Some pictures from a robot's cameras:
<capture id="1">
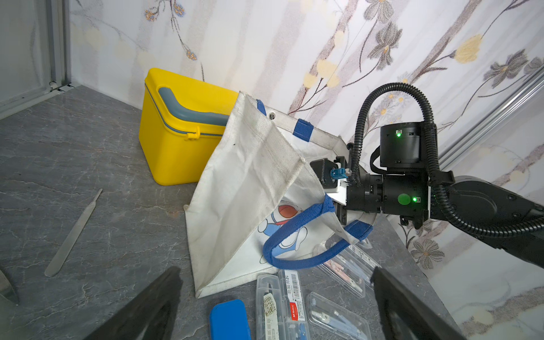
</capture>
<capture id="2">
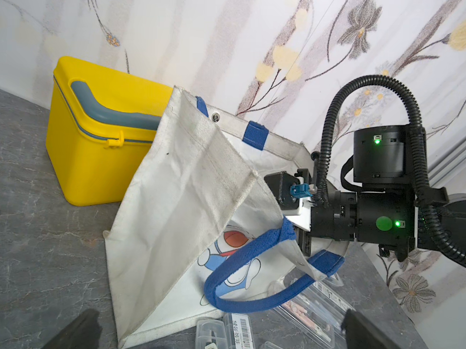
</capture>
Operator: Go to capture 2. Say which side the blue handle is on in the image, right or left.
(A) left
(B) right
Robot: (B)
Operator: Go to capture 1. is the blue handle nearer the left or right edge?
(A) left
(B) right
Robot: (B)
